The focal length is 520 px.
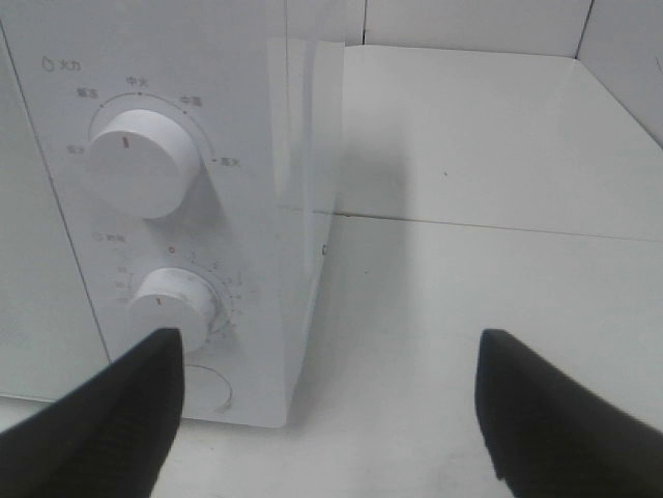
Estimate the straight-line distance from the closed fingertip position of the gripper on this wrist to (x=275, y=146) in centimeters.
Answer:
10.2

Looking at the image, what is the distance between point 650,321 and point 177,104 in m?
0.39

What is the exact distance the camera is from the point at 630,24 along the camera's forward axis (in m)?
0.77

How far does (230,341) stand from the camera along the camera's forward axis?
10.03 inches

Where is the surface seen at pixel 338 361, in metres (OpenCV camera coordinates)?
(0.004, 0.091, 0.356)

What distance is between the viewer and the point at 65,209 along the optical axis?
0.22 metres

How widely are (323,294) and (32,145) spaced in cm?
25.0

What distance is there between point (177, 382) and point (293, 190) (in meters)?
0.15

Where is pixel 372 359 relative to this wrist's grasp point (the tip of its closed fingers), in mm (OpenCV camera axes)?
(28, 59, 238)

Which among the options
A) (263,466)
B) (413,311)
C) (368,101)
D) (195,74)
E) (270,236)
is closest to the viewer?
(195,74)

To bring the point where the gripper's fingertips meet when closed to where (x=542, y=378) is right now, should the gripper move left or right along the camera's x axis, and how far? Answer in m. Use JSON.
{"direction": "right", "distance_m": 0.037}

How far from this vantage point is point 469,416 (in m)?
0.32

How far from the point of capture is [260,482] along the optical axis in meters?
0.28

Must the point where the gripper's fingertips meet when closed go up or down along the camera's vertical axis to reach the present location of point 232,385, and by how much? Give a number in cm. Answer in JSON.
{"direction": "down", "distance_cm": 5.1}

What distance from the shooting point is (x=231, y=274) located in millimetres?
230

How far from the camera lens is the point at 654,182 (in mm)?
584

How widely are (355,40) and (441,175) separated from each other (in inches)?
20.26

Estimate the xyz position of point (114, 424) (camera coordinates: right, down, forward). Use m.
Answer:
(-0.034, 0.030, 0.081)

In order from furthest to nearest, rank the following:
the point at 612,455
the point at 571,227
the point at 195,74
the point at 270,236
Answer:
the point at 571,227 → the point at 270,236 → the point at 195,74 → the point at 612,455

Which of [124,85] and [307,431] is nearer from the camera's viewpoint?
[124,85]

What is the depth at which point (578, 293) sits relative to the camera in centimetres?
42.5

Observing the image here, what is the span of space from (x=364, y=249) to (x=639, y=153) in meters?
0.41

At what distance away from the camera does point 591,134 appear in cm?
68.8

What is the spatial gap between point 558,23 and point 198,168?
0.94m

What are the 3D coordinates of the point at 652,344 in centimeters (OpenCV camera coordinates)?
(23.4, 8.4, 38.2)

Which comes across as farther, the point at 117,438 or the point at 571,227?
the point at 571,227

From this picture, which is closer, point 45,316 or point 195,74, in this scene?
point 195,74
